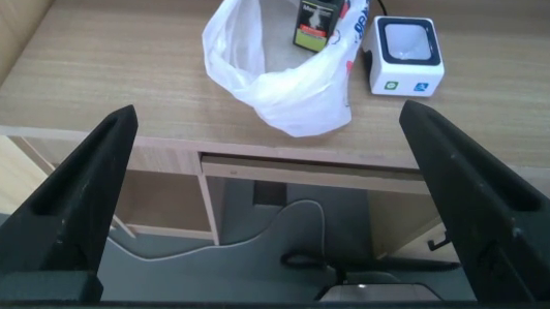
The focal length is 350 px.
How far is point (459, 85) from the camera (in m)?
0.55
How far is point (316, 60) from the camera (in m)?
0.43
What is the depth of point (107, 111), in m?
0.51
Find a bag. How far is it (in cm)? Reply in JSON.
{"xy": [287, 80], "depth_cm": 42.2}
